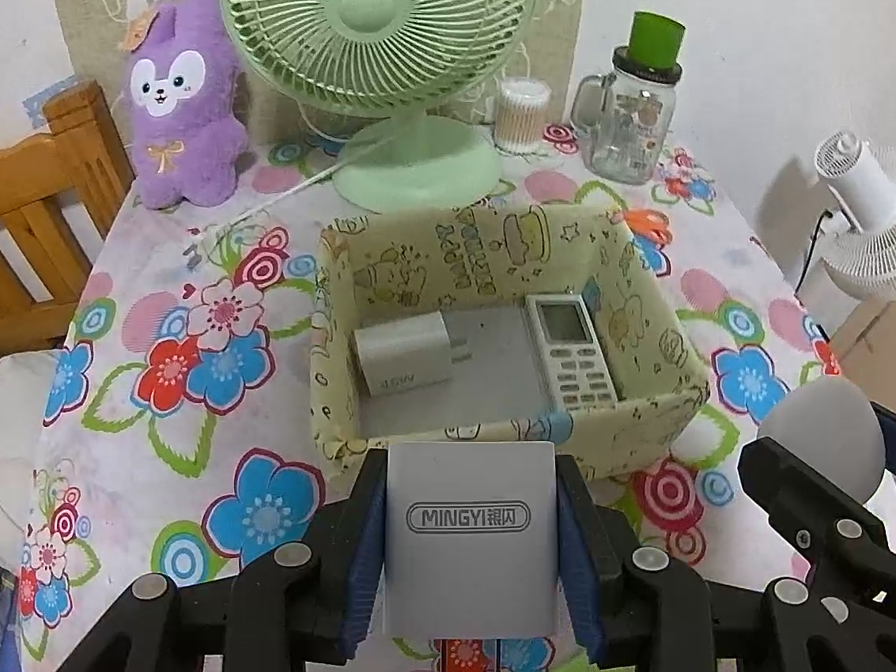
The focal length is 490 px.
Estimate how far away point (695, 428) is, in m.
0.323
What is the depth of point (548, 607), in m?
0.094
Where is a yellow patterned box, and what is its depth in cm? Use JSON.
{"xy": [334, 418], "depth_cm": 21.4}
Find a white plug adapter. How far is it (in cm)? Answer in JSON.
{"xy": [404, 356], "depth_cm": 29.5}
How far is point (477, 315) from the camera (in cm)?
35.4
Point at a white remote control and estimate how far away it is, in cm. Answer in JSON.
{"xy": [571, 352], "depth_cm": 32.4}
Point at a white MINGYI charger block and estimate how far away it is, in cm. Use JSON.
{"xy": [470, 525], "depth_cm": 10.0}
